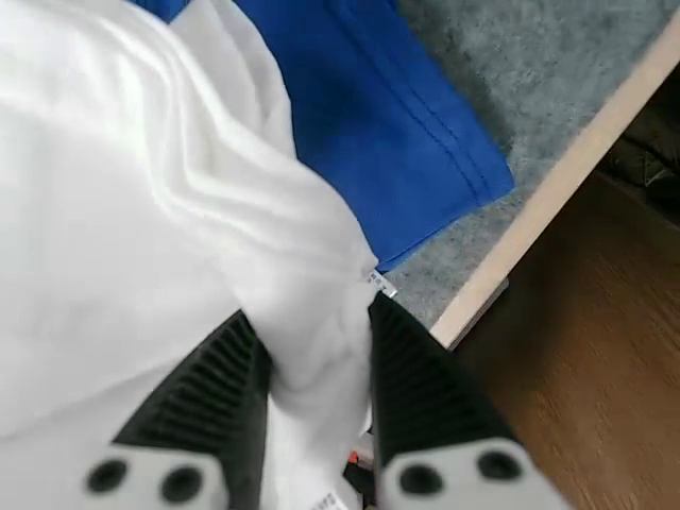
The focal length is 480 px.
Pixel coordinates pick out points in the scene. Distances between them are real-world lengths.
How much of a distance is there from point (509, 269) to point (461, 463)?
177 mm

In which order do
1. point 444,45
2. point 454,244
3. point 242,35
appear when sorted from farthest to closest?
point 454,244 > point 444,45 > point 242,35

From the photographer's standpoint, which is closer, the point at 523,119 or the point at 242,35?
the point at 242,35

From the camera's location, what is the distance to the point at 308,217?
0.136m

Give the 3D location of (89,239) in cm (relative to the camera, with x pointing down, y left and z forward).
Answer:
(-0.3, 10.0, 20.0)

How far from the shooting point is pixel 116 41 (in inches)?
6.61

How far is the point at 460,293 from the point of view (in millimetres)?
241

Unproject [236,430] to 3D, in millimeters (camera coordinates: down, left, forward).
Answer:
(33, 17, 87)

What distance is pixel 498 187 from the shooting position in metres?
0.196

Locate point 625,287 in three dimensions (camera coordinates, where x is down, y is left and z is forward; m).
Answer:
(0.026, -0.194, 0.321)

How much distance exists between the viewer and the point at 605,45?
191 millimetres

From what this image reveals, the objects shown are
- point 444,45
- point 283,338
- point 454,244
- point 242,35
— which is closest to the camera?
point 283,338

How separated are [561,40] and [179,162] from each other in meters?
0.155

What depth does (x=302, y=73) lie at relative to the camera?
19.0 centimetres

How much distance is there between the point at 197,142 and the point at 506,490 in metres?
0.124

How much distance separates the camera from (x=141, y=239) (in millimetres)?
194

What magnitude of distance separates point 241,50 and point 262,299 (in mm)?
95

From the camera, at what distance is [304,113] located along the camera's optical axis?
196 mm

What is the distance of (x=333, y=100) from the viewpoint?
0.193 m

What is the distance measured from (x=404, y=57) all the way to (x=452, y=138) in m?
0.036

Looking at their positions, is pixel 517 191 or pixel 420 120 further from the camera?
pixel 517 191

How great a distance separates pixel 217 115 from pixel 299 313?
0.225 feet

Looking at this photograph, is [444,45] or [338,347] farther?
[444,45]
